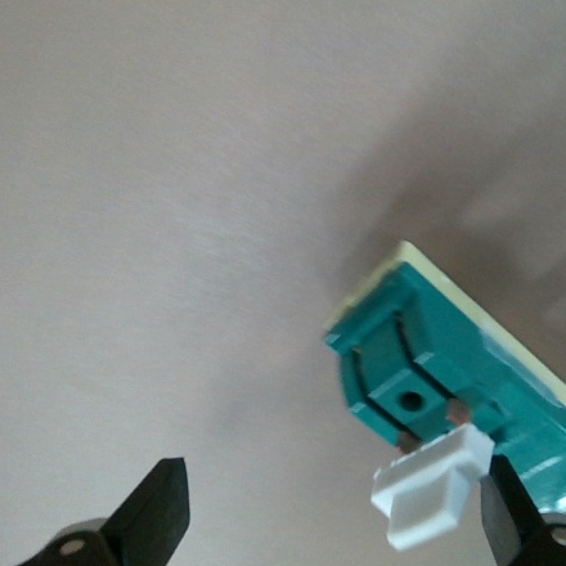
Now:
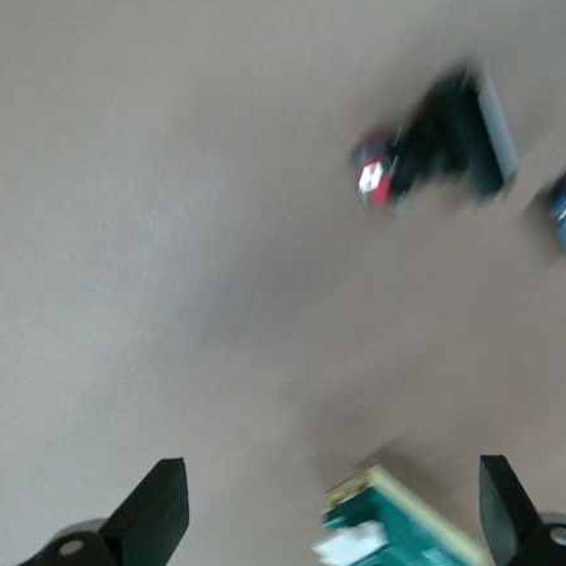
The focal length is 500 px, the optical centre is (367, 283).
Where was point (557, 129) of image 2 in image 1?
out of view
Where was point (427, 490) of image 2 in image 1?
[504, 294]
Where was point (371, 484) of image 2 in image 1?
[396, 262]
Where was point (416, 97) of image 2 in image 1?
out of view
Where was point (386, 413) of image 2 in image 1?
[415, 116]
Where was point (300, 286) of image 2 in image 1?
out of view
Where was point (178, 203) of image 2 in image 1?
out of view
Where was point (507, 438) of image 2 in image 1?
out of view
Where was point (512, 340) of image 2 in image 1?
out of view
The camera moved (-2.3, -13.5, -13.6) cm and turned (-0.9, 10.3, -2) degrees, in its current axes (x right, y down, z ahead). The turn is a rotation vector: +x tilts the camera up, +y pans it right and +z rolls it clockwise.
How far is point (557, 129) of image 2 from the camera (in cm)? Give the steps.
Match in image 1: out of view, so can't triangulate
Depth ≈ 21.9 cm
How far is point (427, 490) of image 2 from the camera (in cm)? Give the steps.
Match in image 1: (504, 294)
Lens distortion: small
Corrected for the turn = (504, 294) rotated by (0.9, -10.3, 2) degrees = (411, 289)
Disparity in y = 289 − 490 = -201 px
Pixels from centre = 289 − 283 = 6 px
Depth = (focal length × move down − pixels from centre × move ahead) ÷ disparity = (500 × (-13.5) − 6 × (-13.6)) ÷ (-201) = (-6750 − (-81.6)) ÷ (-201) = -6668.4 ÷ (-201) = 33.2 cm
